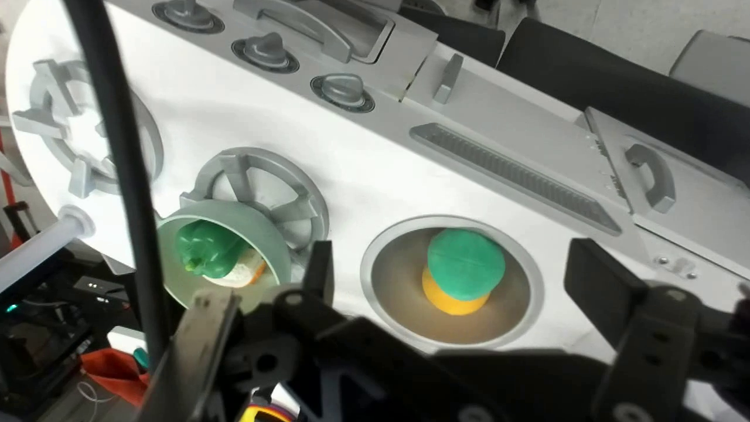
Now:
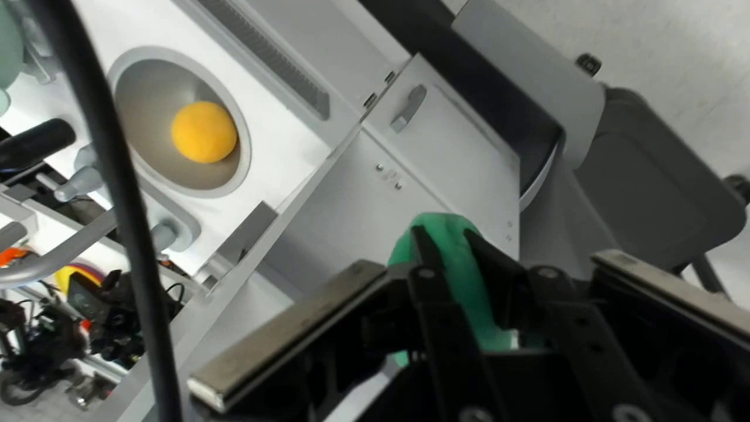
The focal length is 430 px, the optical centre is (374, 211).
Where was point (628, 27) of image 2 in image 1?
out of view
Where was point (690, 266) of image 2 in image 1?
out of view
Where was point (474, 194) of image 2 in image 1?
out of view
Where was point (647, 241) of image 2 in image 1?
out of view
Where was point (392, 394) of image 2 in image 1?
on the gripper
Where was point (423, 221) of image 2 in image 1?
moved
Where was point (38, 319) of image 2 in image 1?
out of view
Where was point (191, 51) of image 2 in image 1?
[463, 218]
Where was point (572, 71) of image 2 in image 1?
out of view
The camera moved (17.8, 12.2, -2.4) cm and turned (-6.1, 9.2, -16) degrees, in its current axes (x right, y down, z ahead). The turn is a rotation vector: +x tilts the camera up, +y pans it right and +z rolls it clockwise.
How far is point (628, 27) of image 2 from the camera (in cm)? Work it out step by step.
In image 1: out of view, so can't triangulate
Depth by eye ≈ 106.3 cm
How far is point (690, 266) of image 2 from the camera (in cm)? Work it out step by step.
In image 1: out of view, so can't triangulate
Depth by eye ≈ 112.2 cm
